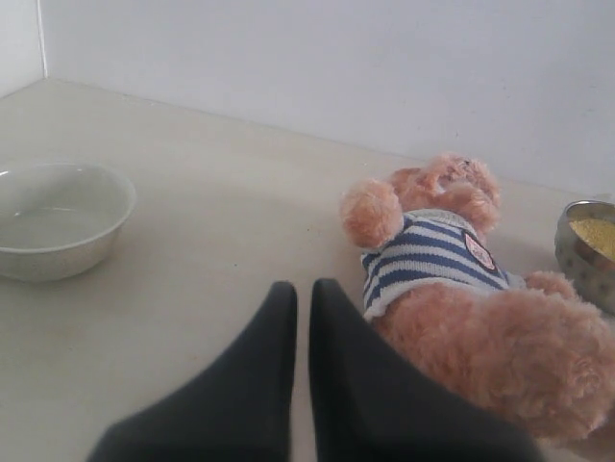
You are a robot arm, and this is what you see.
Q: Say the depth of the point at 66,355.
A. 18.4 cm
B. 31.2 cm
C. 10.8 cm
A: B. 31.2 cm
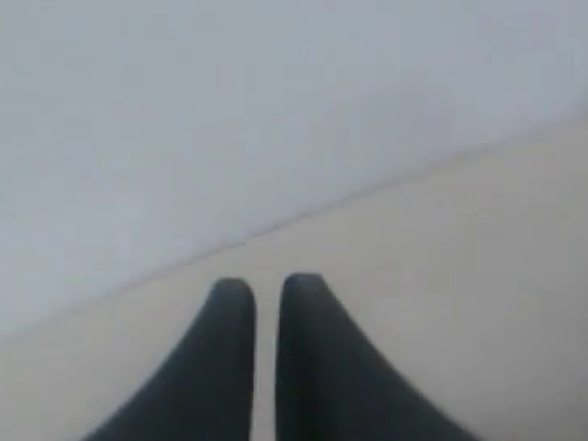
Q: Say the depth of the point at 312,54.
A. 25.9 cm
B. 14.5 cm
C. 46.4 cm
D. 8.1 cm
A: C. 46.4 cm
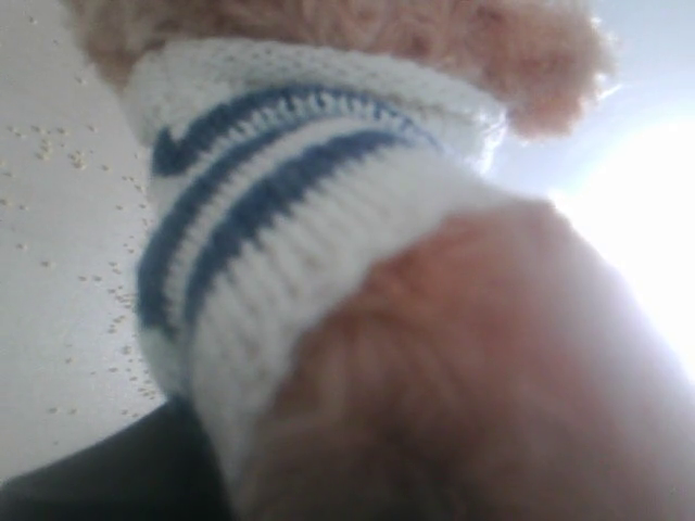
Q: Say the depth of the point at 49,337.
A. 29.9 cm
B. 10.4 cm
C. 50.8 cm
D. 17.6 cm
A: D. 17.6 cm
